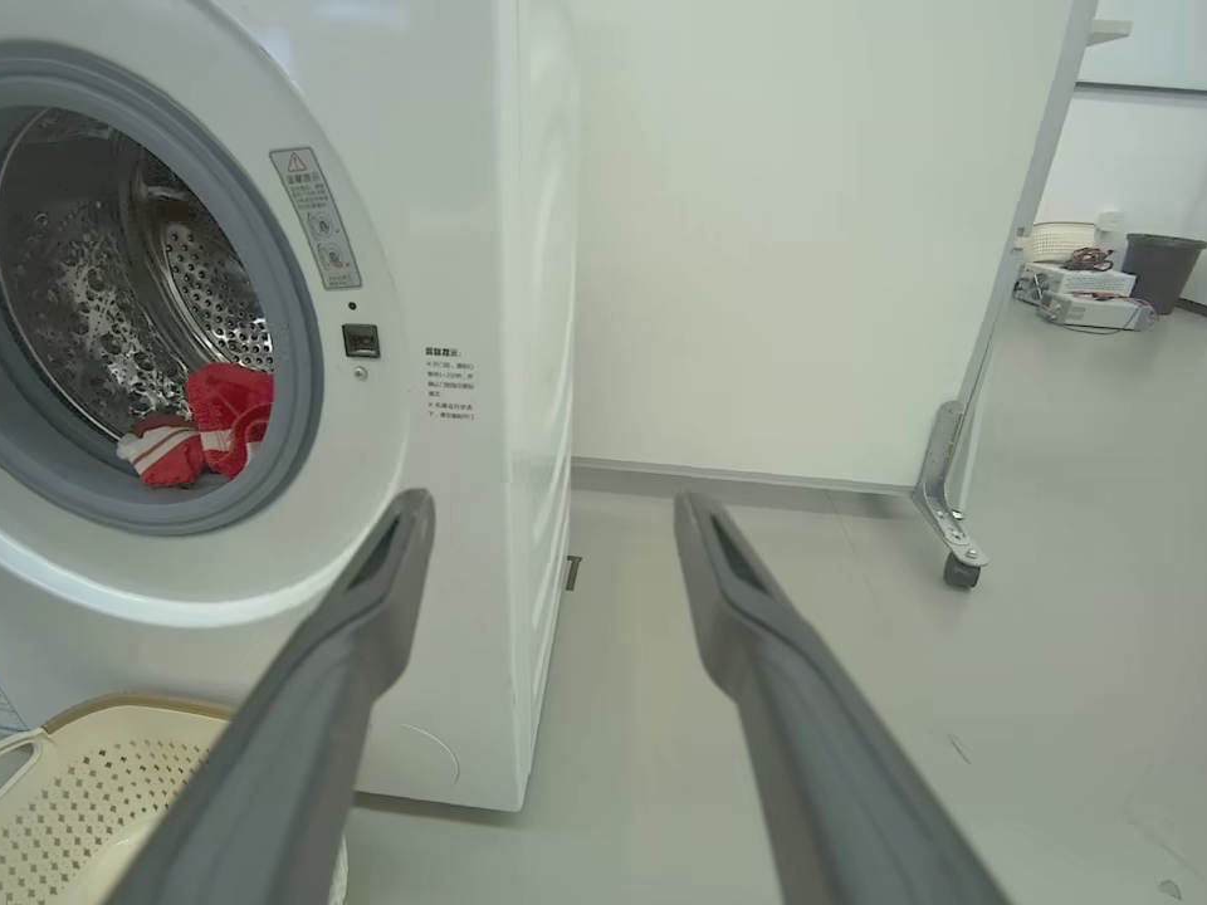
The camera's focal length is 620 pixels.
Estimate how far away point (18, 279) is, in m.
0.50
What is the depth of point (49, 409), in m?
0.48
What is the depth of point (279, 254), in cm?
34.0
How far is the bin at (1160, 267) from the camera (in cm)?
215.2
